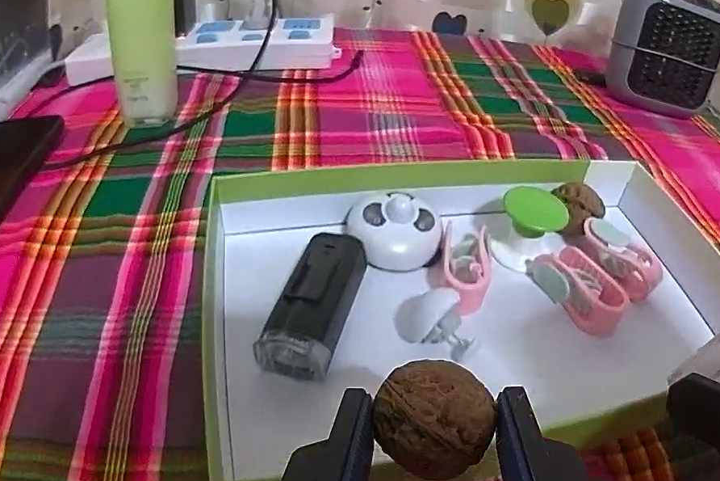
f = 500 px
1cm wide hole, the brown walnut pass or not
Nope
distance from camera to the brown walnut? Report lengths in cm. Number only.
10.8
